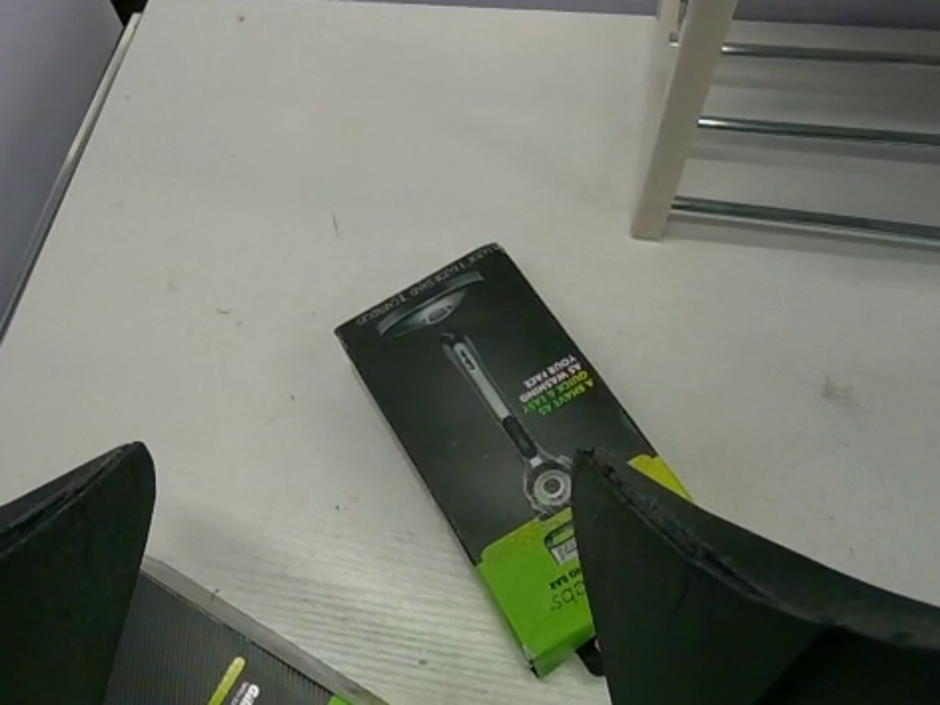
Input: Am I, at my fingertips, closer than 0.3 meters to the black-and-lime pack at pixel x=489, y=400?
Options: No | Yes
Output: Yes
